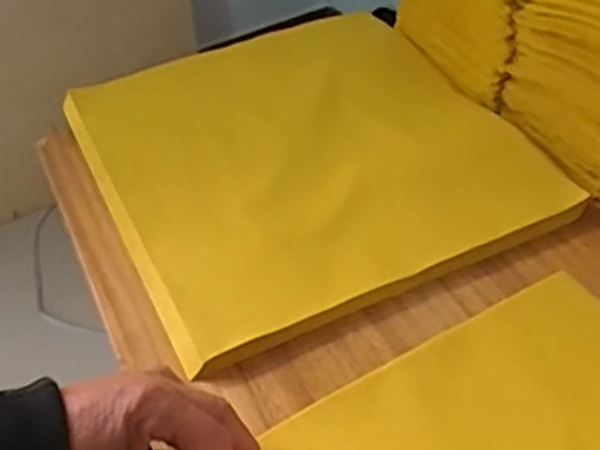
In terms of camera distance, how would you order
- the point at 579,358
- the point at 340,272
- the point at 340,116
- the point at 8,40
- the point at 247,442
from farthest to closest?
1. the point at 8,40
2. the point at 340,116
3. the point at 340,272
4. the point at 579,358
5. the point at 247,442

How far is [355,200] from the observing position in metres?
0.565

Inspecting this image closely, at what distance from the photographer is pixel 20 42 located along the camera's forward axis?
40.99 inches

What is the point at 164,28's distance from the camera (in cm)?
113.6

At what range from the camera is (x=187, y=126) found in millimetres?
615

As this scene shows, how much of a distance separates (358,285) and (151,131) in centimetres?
21.9

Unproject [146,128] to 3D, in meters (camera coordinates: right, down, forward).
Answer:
(-0.123, -0.077, 0.619)

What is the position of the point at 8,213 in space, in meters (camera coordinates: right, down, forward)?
(-0.456, -0.017, 1.205)

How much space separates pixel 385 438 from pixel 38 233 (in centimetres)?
83.3

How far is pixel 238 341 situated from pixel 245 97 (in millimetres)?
244

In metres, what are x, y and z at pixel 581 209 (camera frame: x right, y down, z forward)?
(0.203, -0.012, 0.564)

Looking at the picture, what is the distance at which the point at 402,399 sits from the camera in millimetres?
460

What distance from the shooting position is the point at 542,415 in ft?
1.468

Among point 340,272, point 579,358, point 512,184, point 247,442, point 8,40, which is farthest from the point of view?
point 8,40

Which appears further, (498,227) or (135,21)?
(135,21)

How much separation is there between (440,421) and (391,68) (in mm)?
338

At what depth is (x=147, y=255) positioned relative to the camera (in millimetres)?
539

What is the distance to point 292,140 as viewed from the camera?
0.608 m

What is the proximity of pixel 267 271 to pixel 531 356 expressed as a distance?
0.572ft

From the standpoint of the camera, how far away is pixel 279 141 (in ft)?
1.991

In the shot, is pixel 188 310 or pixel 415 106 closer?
pixel 188 310

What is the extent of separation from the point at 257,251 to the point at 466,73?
25.0 cm

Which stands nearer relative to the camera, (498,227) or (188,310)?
(188,310)
